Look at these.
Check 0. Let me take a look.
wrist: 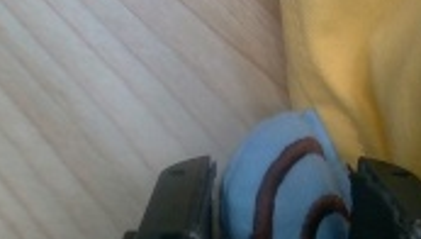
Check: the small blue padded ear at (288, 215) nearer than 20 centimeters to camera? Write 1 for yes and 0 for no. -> 1
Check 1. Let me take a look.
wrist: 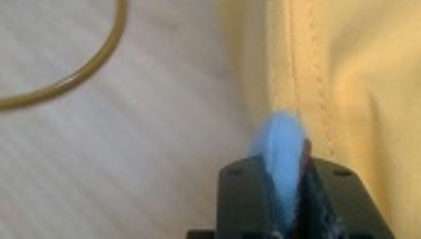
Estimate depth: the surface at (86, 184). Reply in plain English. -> The surface at (86, 184) appears at a camera distance of 26.3 centimeters.
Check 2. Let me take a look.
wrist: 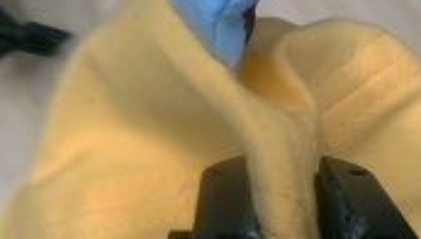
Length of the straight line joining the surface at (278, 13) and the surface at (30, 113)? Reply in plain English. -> Taking depth into account, the surface at (278, 13) and the surface at (30, 113) are 21.6 centimeters apart.
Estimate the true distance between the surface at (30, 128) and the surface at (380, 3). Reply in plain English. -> The surface at (30, 128) and the surface at (380, 3) are 31.3 centimeters apart.
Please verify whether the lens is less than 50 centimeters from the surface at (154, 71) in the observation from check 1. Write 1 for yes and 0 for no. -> 1
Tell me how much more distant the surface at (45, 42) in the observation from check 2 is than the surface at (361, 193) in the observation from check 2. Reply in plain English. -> The surface at (45, 42) in the observation from check 2 is farther from the camera than the surface at (361, 193) in the observation from check 2 by 29.2 centimeters.
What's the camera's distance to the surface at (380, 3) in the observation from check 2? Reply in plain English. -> The range from the camera to the surface at (380, 3) in the observation from check 2 is 47.5 centimeters.
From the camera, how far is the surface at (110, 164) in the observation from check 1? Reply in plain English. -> The surface at (110, 164) in the observation from check 1 is at a depth of 27.2 centimeters.
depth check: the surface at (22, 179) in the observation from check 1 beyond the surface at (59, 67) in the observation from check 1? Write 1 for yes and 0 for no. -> 0
